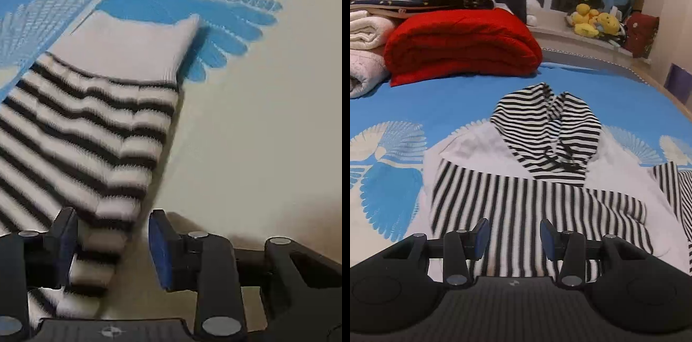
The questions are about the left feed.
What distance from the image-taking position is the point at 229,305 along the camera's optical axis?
0.228 feet

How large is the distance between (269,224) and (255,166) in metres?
0.029

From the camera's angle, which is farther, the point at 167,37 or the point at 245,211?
the point at 167,37

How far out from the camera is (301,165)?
0.517ft

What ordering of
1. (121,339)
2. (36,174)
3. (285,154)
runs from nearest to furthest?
(121,339) → (285,154) → (36,174)

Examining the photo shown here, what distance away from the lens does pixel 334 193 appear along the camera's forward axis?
146 mm

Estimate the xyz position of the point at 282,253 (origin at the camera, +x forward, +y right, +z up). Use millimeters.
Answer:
(91, 29, -21)

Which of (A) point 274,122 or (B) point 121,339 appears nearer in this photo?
(B) point 121,339

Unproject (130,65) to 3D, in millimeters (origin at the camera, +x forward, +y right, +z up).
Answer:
(213, -23, 62)

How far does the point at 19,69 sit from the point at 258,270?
9.77 inches

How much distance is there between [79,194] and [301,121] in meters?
0.113

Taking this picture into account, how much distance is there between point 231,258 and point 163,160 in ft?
0.323

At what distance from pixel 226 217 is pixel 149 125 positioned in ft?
0.202

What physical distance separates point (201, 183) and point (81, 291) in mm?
72

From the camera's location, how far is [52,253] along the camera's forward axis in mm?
94

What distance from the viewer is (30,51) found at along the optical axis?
0.275m

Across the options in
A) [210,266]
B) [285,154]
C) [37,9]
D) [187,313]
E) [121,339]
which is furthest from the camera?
[37,9]

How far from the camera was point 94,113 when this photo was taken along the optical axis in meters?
0.203

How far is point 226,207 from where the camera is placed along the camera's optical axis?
16.1cm

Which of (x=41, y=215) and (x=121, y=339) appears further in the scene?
(x=41, y=215)

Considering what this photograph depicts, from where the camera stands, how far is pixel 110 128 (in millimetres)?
194

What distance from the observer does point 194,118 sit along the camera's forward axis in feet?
0.619

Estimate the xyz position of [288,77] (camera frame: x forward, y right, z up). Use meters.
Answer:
(0.181, 0.062, 0.046)
